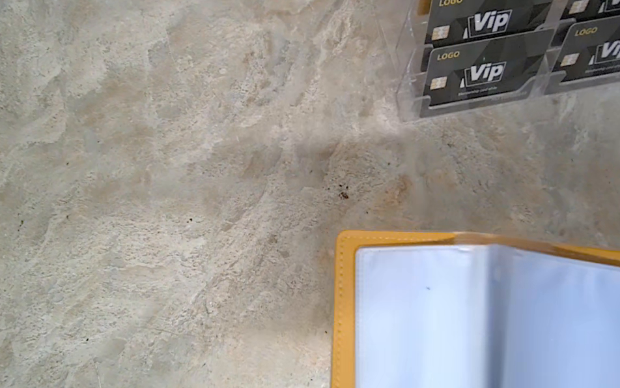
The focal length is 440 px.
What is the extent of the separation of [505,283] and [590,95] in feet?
0.796

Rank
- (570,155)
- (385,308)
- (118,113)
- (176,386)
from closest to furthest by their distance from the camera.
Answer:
1. (385,308)
2. (176,386)
3. (118,113)
4. (570,155)

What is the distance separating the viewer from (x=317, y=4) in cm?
34.2

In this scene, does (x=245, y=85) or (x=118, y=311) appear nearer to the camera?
(x=118, y=311)

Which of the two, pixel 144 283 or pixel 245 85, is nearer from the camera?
pixel 144 283

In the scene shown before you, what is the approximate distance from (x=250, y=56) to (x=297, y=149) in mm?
78

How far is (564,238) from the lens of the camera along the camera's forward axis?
32.6 centimetres

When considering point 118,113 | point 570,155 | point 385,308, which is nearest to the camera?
point 385,308

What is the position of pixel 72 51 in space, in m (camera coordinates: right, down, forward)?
(-0.184, -0.103, 0.318)

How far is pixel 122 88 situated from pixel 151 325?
16.3 centimetres

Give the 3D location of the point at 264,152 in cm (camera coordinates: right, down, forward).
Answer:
(-3.5, -2.8, 31.8)

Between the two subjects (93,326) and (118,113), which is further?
(118,113)

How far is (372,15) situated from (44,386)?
0.341 m

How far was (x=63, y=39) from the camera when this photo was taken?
0.319 m

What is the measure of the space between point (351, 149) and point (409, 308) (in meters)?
0.166

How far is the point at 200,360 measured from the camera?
290 millimetres

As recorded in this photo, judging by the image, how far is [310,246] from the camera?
1.014ft

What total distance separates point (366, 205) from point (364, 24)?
134 mm

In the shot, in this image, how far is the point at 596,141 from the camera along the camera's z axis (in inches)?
13.46

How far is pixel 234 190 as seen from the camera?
0.311 metres

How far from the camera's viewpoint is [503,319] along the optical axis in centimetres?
17.5

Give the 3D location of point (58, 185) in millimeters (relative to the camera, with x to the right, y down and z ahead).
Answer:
(-183, -6, 300)

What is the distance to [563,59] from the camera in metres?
0.321
